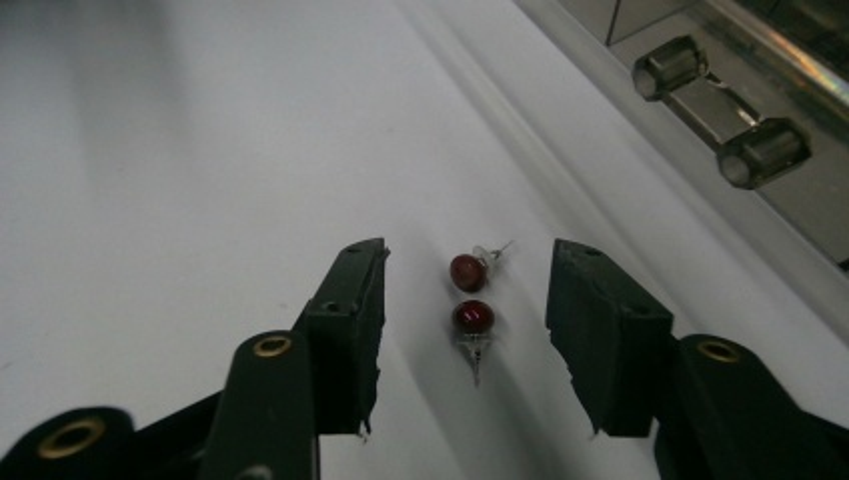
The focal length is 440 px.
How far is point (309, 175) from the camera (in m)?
0.15
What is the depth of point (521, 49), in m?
0.16
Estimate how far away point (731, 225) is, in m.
0.12
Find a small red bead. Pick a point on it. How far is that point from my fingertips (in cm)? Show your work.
Where the fingertips would meet: pixel (458, 265), depth: about 11.2 cm
Small red bead: pixel (473, 315), depth: about 11.6 cm
Forward = object depth - fingertip depth = 11.6 - 11.2 = 0.4 cm
Right of the fingertips: about 0.4 cm
Down from the fingertips: about 1.3 cm
Distance = sqrt(forward^2 + right^2 + down^2) = sqrt(0.4^2 + 0.4^2 + 1.3^2) = 1.4 cm
